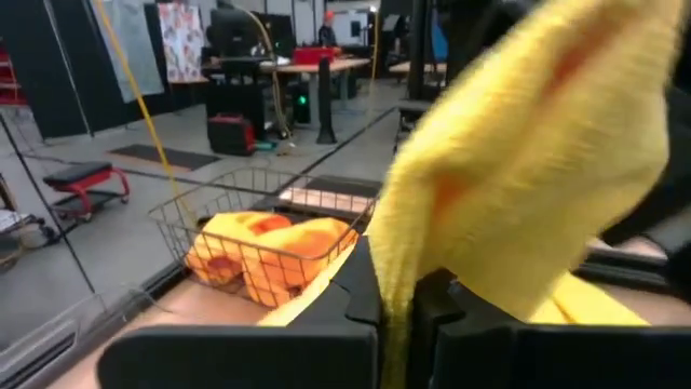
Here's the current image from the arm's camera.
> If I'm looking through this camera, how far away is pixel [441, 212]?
That's 8.1 cm.
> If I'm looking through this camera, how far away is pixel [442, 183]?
That's 7.9 cm.
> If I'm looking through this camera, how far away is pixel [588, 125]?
That's 7.7 cm.
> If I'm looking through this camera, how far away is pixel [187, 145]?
That's 426.7 cm.
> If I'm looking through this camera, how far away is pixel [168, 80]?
That's 557.2 cm.
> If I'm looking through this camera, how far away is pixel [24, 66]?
That's 385.0 cm.
